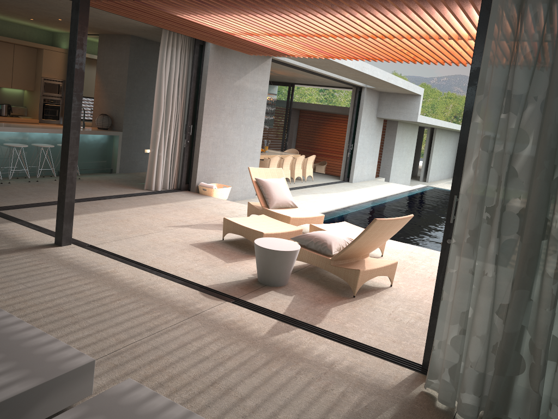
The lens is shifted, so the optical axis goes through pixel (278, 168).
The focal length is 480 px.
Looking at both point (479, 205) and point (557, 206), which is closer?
point (557, 206)

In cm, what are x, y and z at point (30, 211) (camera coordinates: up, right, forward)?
(-57, -333, 645)

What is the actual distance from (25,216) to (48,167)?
3.26m

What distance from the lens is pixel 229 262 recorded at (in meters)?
5.35

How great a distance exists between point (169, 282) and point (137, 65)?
707cm

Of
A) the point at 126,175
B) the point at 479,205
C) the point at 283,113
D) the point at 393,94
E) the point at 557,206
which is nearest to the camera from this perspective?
the point at 557,206

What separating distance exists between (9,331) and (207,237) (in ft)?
11.8

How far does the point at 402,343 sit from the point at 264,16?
3735mm

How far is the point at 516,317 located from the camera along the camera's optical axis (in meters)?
2.75

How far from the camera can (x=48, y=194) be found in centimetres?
754

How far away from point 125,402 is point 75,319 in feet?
4.94

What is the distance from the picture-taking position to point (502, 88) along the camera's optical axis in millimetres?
2778

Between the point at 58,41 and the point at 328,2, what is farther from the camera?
the point at 58,41

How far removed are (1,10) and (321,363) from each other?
8.83 metres

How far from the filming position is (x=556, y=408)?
8.77ft

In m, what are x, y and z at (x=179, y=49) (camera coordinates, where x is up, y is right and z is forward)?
(2.21, -1.85, 8.89)

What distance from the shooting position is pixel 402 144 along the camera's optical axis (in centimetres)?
2088

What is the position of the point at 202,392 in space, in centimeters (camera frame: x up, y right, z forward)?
(-131, -45, 283)

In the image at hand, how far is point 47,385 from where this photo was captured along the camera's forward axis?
2345mm

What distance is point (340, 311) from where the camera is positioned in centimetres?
435

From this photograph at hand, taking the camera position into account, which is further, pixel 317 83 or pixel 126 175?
pixel 317 83

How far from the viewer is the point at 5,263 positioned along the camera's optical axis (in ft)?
14.6

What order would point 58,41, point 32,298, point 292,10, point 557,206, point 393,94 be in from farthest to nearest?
point 393,94 > point 58,41 > point 292,10 > point 32,298 > point 557,206
